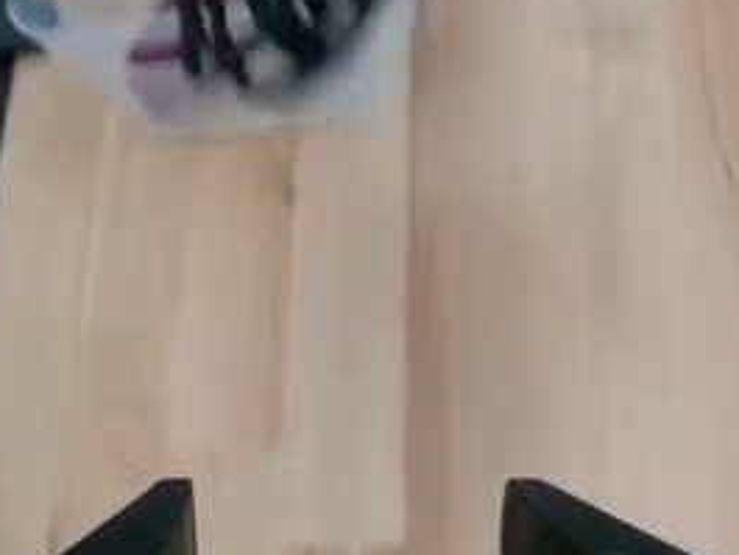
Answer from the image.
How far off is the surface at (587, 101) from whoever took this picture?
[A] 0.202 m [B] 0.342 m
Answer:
B
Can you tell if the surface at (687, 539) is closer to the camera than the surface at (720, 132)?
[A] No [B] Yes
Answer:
B
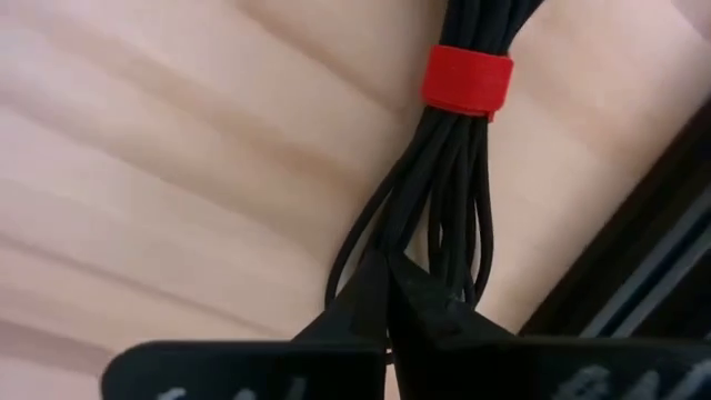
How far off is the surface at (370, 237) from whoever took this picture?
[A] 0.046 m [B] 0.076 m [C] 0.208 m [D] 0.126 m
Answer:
D
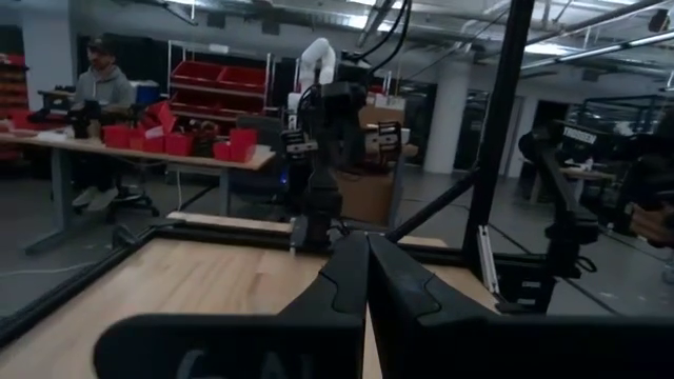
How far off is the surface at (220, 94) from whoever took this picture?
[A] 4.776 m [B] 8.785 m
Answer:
A
